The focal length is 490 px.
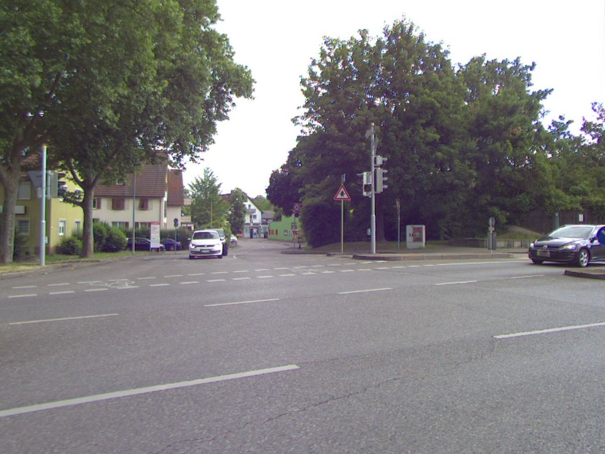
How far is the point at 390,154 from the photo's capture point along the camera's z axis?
109 ft

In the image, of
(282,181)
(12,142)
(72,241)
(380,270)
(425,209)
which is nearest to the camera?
(380,270)

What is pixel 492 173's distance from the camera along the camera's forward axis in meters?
32.5

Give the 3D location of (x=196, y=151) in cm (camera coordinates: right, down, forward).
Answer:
(-689, -471, 3129)

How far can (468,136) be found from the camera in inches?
1368

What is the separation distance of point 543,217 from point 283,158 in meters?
36.4

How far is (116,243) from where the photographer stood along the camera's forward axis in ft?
150

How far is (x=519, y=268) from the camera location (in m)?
14.7

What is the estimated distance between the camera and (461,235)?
33.7 meters

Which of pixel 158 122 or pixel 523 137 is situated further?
pixel 523 137

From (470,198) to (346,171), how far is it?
9.22 m

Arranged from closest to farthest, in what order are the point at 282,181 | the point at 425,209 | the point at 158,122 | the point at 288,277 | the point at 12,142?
the point at 288,277
the point at 12,142
the point at 158,122
the point at 425,209
the point at 282,181

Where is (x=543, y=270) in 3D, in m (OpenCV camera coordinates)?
(6.77, 1.17, 14.30)

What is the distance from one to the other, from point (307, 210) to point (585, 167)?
20346 mm

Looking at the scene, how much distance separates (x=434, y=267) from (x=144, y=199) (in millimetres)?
52463

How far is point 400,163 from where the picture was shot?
3175cm

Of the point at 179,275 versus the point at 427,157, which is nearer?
the point at 179,275

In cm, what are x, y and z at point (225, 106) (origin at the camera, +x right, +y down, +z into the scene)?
(-457, -679, 2845)

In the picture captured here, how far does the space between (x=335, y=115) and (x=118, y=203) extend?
3810 cm

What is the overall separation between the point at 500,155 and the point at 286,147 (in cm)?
3551

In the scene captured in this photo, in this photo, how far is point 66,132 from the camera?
28.3 meters

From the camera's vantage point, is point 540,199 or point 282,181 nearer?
point 540,199

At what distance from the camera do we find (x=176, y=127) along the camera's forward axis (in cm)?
2364
